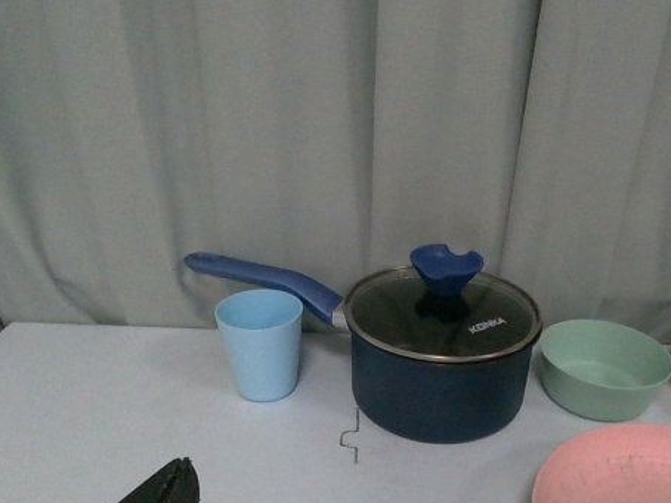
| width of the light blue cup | 0.064 m. |
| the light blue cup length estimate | 0.102 m. |
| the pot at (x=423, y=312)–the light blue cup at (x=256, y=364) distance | 0.151 m. |
